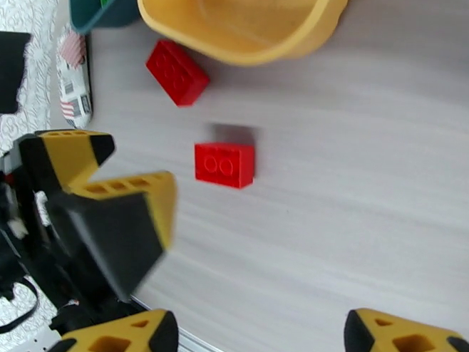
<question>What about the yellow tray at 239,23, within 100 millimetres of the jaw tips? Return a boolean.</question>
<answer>false</answer>
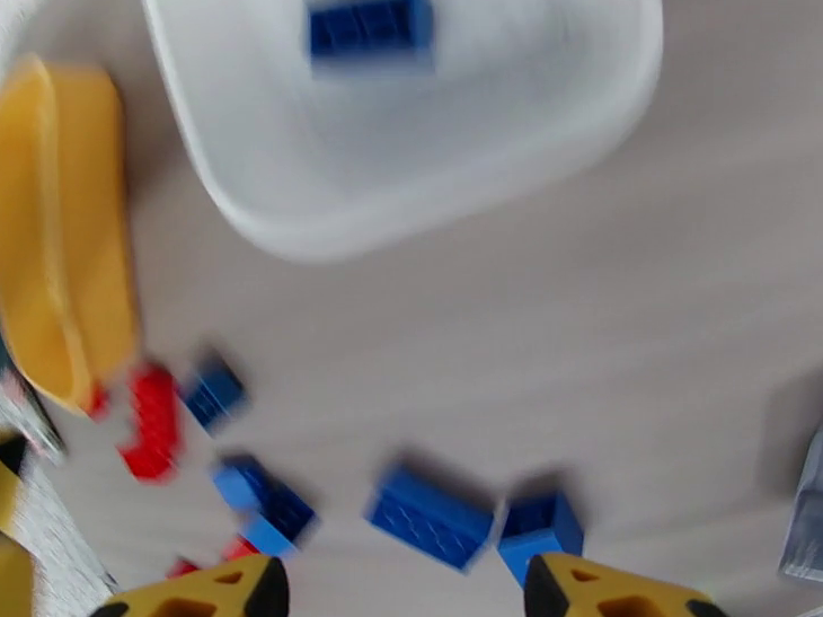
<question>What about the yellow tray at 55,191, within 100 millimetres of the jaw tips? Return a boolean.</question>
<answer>false</answer>
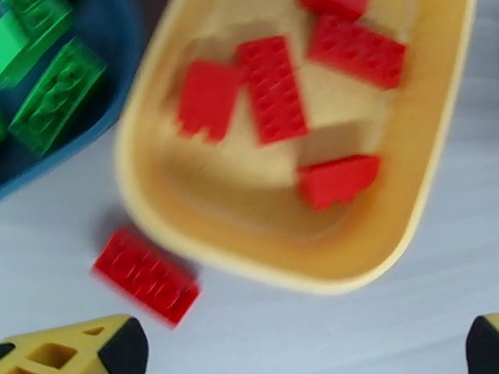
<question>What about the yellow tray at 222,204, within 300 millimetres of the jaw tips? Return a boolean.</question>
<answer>true</answer>
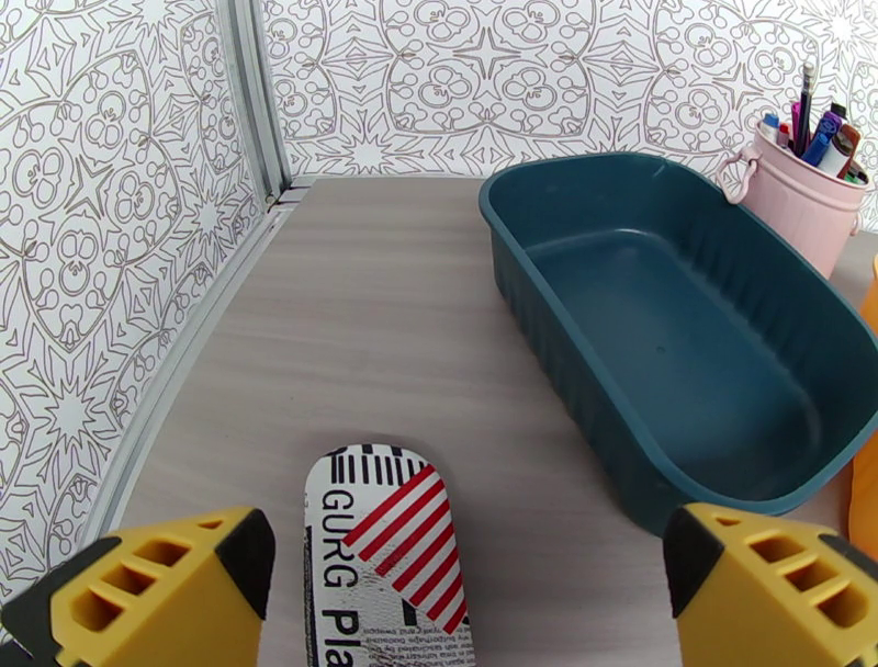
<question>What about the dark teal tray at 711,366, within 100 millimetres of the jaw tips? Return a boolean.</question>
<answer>false</answer>
